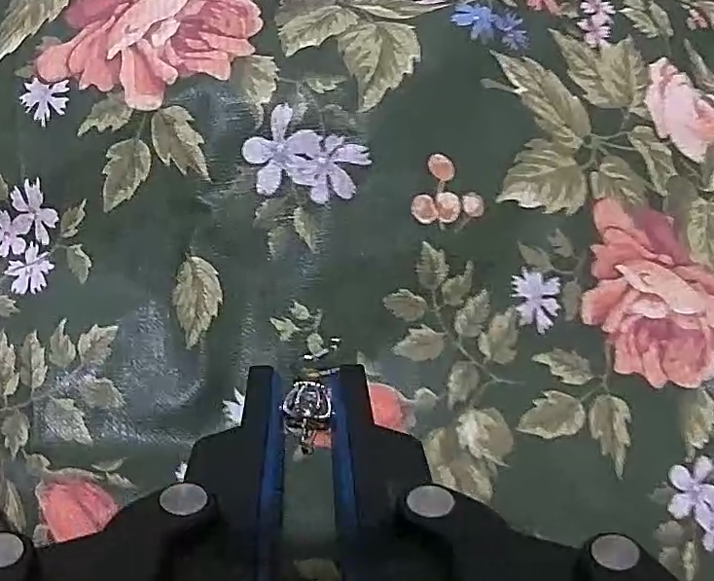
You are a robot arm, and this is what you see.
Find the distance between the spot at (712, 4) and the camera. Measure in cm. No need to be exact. About 21 cm
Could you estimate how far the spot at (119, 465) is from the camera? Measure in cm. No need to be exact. About 11 cm
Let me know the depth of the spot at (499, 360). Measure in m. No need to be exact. About 0.14 m
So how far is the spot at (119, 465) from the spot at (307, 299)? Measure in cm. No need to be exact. About 6 cm
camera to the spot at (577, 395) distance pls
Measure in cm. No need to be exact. About 14 cm
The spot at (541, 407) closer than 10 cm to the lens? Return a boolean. False
